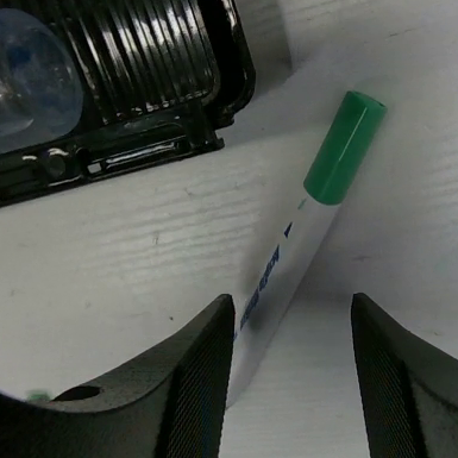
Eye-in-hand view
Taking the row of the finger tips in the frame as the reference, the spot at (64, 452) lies below it.
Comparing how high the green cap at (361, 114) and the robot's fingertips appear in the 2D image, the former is higher.
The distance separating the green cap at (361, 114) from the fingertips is 60 millimetres.
